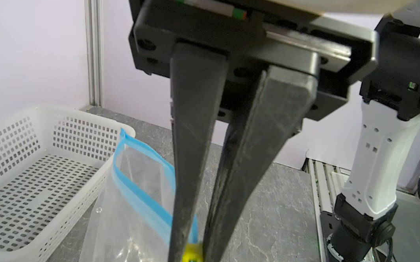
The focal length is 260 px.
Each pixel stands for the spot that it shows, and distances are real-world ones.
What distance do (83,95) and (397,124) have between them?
33.39 inches

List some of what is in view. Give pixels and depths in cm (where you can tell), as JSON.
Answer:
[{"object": "basket", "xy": [4, 186], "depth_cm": 51.2}, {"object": "light-blue zipper", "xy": [136, 192]}]

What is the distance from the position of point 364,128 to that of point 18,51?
2.361 ft

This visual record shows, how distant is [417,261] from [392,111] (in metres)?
0.403

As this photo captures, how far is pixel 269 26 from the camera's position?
10.6 cm

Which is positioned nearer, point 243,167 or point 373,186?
point 243,167

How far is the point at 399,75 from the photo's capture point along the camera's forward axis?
0.318 meters

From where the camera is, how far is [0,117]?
23.17 inches

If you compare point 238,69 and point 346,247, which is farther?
point 346,247

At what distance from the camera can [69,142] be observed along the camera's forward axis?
617 millimetres

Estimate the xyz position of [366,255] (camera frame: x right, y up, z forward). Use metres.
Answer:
(0.283, -0.212, 0.508)

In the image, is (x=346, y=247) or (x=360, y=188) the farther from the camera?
(x=346, y=247)

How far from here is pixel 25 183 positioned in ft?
1.731

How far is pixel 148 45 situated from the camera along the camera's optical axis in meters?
0.112

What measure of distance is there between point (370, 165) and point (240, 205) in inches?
14.81

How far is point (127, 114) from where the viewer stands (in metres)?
0.924

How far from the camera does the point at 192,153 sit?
98mm

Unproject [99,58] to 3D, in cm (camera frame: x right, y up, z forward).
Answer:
(-36.6, 22.5, 85.3)
